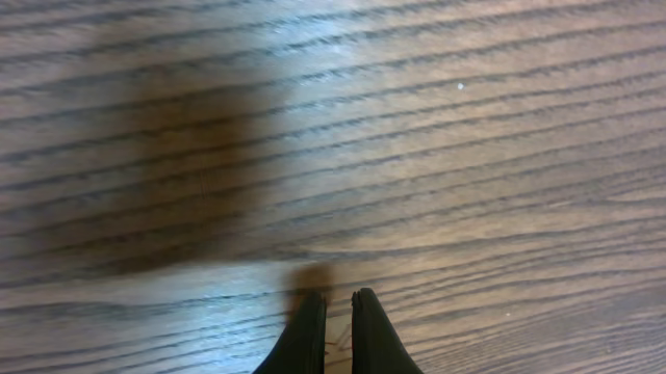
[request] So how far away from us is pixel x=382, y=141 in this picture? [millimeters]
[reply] 109 mm
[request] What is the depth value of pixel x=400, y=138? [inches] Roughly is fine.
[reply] 4 in
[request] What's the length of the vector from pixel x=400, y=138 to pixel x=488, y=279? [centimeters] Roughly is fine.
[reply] 7 cm
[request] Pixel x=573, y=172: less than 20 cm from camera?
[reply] yep
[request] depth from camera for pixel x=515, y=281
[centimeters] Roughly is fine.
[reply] 14 cm
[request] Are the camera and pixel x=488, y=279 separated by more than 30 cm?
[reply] nope
